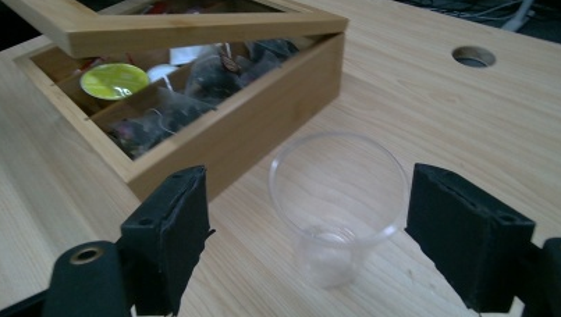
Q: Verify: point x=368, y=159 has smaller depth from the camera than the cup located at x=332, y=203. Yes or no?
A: Yes
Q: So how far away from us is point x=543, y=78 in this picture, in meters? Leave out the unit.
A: 0.34
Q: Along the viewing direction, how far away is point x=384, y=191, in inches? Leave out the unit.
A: 7
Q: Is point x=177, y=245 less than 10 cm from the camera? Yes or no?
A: Yes
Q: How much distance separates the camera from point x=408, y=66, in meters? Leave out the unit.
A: 0.37
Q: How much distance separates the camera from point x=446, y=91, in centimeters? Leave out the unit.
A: 33
